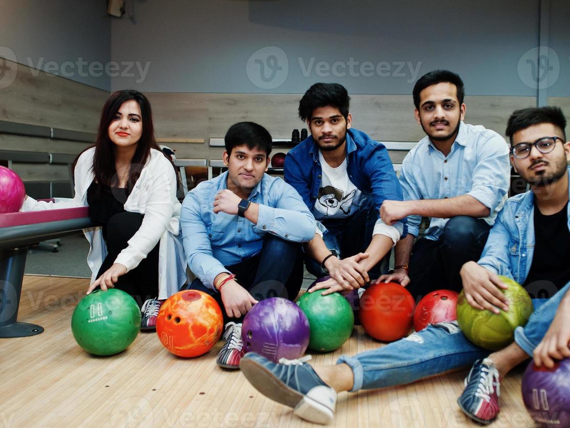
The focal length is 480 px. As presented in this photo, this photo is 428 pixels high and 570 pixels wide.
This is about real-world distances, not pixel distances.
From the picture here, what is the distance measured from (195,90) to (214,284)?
514 centimetres

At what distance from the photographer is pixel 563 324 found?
121 cm

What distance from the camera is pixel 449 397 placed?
1.51 meters

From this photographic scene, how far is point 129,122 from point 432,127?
140 cm

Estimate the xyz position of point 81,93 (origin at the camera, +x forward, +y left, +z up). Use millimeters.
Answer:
(6058, 2511, 1491)

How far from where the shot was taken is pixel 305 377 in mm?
1330

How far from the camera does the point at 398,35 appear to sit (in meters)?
6.17

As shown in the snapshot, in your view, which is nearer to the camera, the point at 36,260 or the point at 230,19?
the point at 36,260

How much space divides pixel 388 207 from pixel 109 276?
3.77 feet

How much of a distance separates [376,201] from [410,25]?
4.70 m

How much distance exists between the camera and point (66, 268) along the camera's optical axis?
360cm

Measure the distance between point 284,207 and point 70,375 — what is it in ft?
3.39

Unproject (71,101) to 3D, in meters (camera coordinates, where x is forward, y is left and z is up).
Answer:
(5.84, 2.55, 1.34)

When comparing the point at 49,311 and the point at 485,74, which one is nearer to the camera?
the point at 49,311

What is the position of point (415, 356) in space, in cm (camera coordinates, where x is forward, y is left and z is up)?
(148, -40, -44)

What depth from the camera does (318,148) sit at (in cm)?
242

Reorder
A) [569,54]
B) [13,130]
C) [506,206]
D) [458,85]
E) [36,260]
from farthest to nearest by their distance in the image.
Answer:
[569,54], [13,130], [36,260], [458,85], [506,206]

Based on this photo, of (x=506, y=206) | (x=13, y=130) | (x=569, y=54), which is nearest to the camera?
(x=506, y=206)

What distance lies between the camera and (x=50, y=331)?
7.14 ft

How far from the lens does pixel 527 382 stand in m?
1.23

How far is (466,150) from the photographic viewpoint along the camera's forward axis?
2.19 meters

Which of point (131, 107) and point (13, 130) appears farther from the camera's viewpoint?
point (13, 130)

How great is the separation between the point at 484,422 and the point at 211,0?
6.40 m
